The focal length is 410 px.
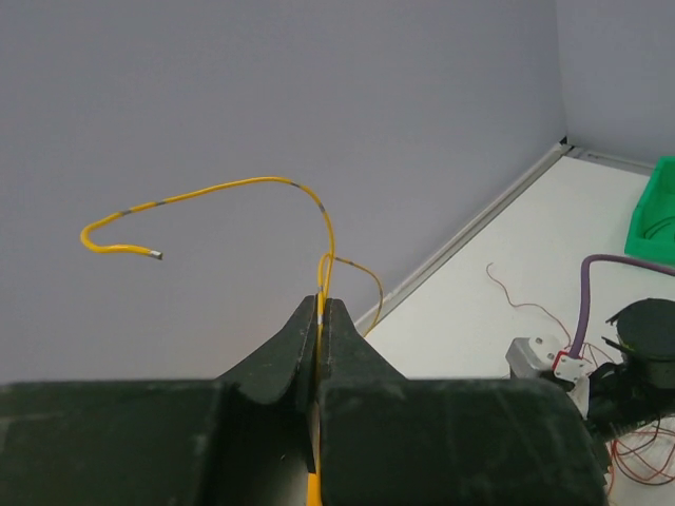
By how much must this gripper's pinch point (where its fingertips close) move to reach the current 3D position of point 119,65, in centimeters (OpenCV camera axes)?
(-23.7, -22.8, 29.9)

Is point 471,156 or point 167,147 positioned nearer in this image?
point 167,147

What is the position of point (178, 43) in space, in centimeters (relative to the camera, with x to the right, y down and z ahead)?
(-18.6, -24.7, 46.9)

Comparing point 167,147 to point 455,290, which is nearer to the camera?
point 167,147

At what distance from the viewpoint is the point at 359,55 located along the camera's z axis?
23.72 inches

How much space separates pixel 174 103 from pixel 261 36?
5.43 inches

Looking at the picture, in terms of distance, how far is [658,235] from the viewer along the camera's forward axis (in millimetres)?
686

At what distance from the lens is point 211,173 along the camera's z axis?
1.855 feet

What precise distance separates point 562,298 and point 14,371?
826 mm

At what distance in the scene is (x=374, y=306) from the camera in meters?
0.858

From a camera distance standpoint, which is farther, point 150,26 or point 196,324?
point 196,324

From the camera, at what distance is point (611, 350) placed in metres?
0.601

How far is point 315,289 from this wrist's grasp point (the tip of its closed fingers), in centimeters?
61.4

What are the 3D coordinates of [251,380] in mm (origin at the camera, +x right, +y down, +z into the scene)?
(-16, 22, 76)

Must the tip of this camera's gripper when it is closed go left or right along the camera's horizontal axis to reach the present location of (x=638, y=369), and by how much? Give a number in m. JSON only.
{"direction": "right", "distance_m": 0.263}

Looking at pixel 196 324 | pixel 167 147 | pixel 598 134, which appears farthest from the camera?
pixel 598 134

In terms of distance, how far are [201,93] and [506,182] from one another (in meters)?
0.681

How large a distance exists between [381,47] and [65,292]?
1.839 feet

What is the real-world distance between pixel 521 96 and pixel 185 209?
2.243ft

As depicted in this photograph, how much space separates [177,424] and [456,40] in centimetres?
78.0

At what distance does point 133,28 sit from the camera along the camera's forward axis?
0.439 metres

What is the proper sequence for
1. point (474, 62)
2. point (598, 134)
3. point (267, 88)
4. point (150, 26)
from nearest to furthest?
point (150, 26), point (267, 88), point (474, 62), point (598, 134)

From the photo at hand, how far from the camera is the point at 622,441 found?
1.709ft

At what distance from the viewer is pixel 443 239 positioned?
0.889 meters

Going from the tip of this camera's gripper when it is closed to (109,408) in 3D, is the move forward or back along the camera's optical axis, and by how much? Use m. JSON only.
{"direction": "back", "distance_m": 0.117}

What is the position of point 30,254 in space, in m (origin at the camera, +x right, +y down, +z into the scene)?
(-0.373, -0.005, 0.490)

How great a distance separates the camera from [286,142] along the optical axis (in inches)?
23.84
